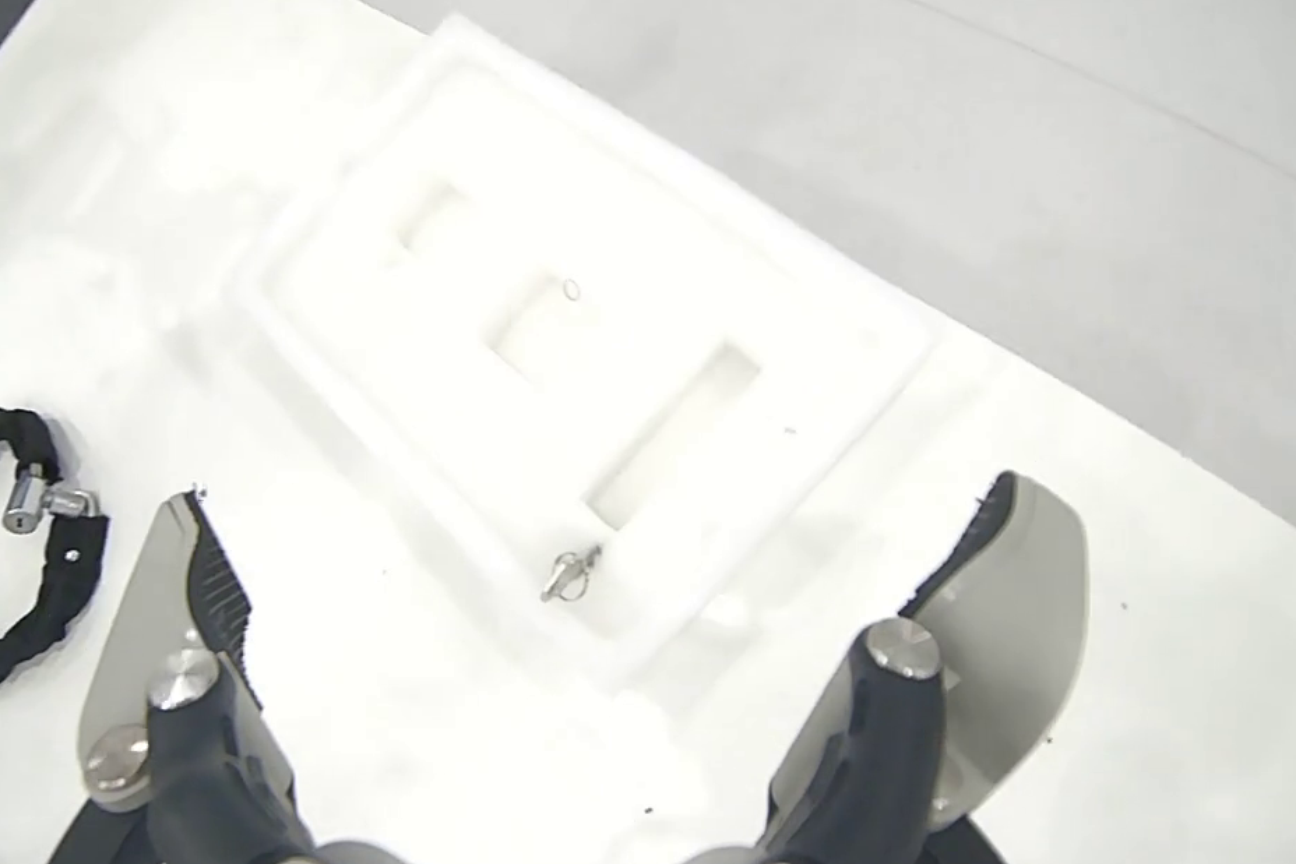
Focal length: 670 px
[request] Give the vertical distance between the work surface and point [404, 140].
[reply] Around 1.2 in.
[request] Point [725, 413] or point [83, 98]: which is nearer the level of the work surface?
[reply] Point [83, 98].
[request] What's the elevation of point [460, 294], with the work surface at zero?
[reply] Around 1.1 in.
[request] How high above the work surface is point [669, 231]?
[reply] Around 1.3 in.
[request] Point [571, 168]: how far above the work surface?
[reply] Around 1.3 in.
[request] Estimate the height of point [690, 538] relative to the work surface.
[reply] Around 1.3 in.
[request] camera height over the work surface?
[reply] Around 12.3 in.
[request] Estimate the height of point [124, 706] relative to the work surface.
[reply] Around 9.4 in.
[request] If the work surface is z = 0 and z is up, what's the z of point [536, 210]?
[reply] Around 1.2 in.
